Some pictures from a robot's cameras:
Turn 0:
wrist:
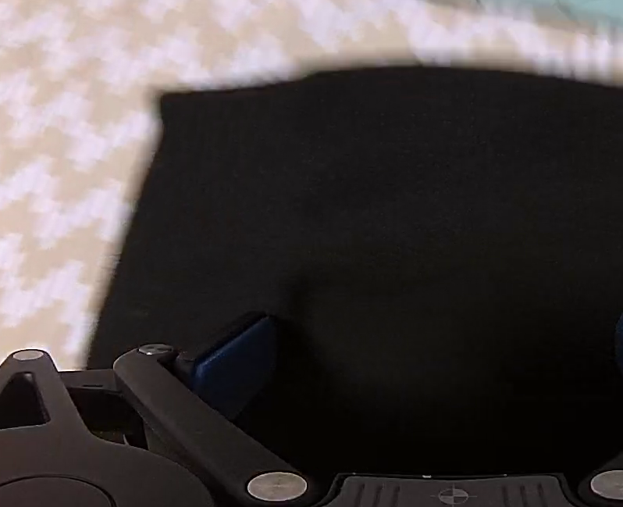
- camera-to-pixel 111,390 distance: 10.0 cm.
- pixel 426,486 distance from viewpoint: 6.7 cm.
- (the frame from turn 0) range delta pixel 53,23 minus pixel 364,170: 7.1 cm.
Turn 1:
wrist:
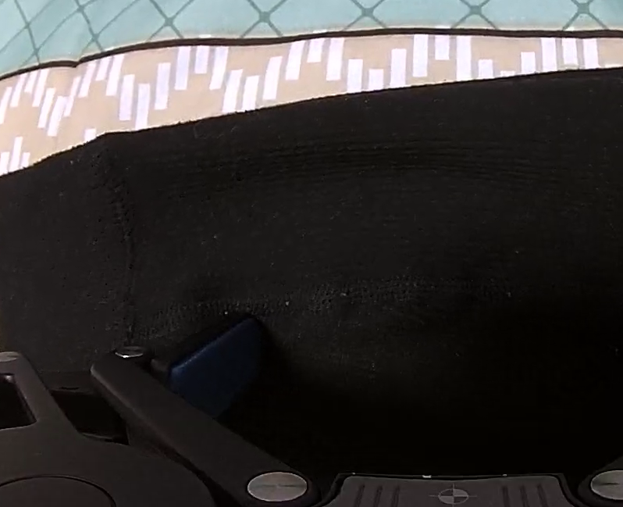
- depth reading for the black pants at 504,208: 14.2 cm.
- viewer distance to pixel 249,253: 15.7 cm.
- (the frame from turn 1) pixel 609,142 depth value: 14.1 cm.
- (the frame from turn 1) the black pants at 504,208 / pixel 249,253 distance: 6.8 cm.
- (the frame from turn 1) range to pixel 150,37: 19.8 cm.
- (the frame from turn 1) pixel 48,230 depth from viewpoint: 17.8 cm.
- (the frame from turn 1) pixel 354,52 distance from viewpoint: 17.7 cm.
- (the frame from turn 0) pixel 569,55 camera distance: 17.2 cm.
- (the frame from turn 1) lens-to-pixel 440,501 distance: 6.3 cm.
